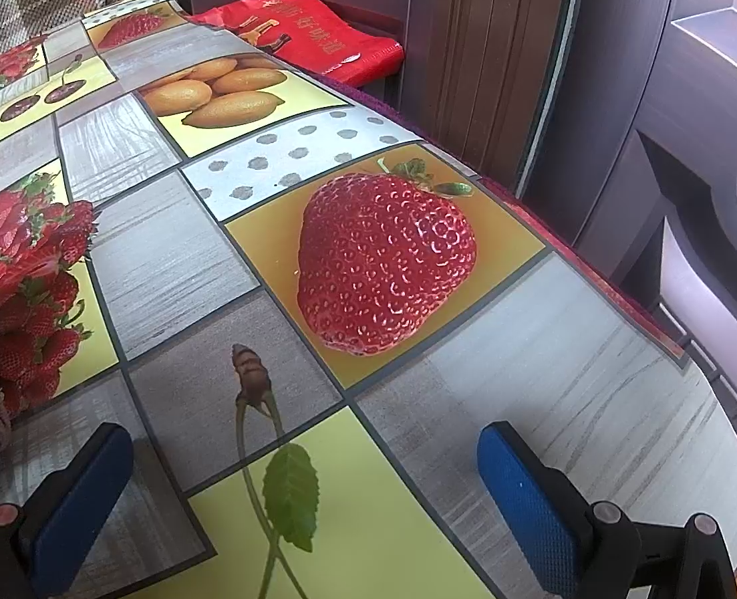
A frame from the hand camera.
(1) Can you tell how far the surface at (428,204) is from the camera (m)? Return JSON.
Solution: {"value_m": 0.163}
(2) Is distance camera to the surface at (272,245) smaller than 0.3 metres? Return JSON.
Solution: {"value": true}
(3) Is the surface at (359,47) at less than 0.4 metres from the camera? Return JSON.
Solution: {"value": false}
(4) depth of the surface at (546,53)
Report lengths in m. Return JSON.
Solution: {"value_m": 0.244}
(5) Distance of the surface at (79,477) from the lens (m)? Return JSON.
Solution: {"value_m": 0.069}
